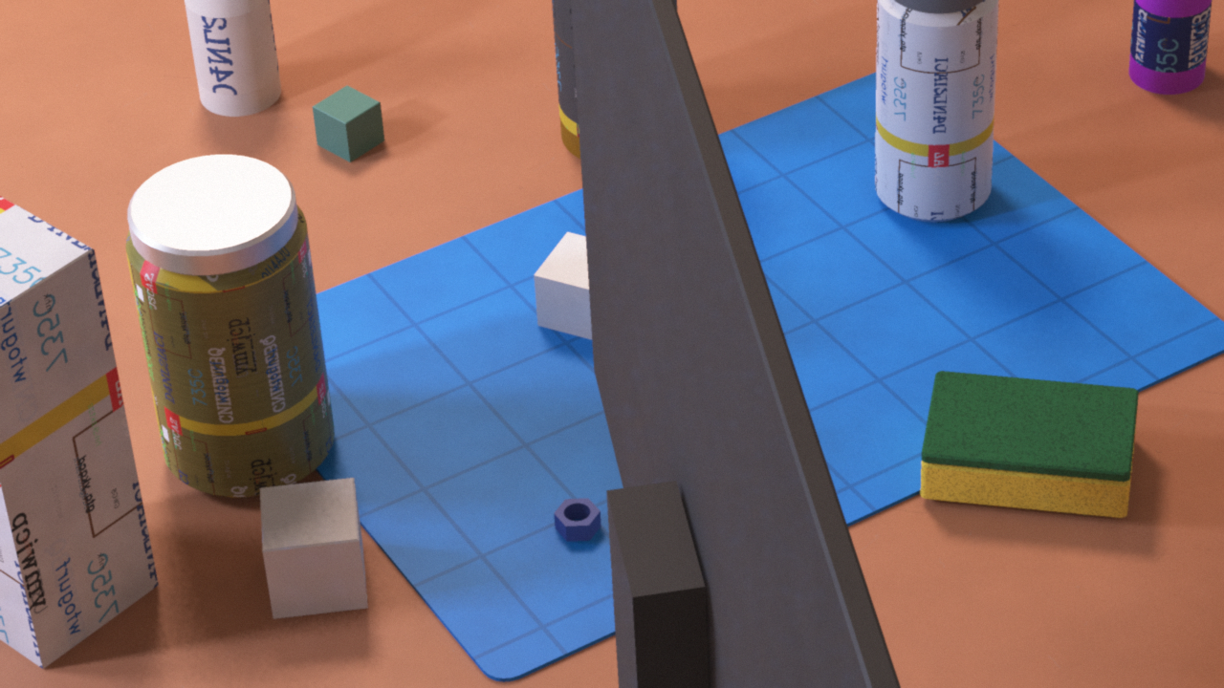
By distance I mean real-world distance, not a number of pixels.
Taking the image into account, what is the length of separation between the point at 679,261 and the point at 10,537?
48.3 cm

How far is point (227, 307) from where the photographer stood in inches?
55.97

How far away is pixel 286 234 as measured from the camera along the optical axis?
4.683 ft

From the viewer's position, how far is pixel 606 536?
4.825 feet

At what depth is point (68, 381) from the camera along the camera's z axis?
4.445 feet

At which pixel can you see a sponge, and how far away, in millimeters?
[1029, 443], 1463 millimeters

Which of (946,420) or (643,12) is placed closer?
(643,12)

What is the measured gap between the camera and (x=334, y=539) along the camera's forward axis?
1.416 meters

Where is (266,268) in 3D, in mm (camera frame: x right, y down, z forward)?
(-160, -35, 1422)

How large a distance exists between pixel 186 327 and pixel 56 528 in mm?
114

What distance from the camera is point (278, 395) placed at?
1465mm

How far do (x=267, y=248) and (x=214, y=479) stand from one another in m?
0.135

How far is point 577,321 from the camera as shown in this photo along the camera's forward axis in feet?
5.193

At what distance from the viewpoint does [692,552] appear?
1.055 m

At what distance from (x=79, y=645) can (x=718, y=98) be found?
1.725ft

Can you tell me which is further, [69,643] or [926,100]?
[926,100]

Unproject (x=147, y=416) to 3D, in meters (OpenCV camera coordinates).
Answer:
(-0.235, 0.037, 1.559)

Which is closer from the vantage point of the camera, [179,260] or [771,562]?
[771,562]
